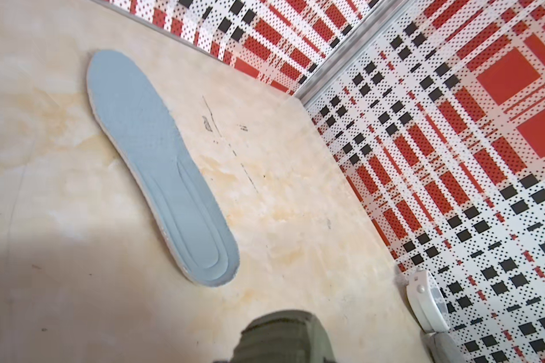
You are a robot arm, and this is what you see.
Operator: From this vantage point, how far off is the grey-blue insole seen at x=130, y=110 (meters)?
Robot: 0.268 meters
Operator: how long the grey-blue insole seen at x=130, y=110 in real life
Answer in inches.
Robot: 9.1 inches
